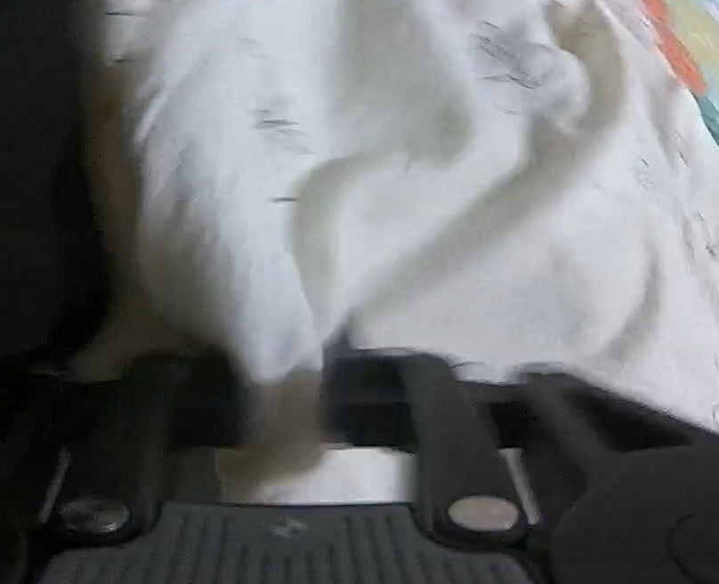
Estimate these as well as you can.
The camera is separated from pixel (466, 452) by 3.1 inches.
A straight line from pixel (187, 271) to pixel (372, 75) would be 3.7 inches long.
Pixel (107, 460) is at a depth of 2.9 inches.
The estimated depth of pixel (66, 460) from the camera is 2.9 inches.
